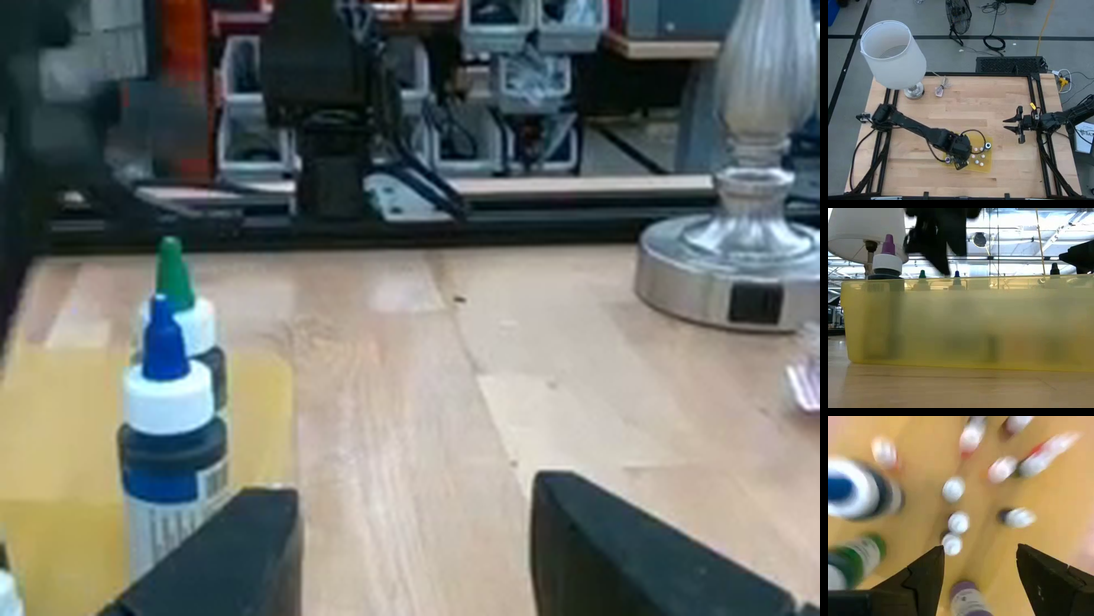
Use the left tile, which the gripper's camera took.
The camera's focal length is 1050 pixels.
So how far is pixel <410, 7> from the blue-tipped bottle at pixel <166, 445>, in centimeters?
204.8 cm
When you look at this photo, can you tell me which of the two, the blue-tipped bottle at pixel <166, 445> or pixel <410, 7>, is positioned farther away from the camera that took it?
Pixel <410, 7>
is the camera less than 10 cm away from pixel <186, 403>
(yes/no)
No
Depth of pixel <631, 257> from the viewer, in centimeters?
73.0 cm
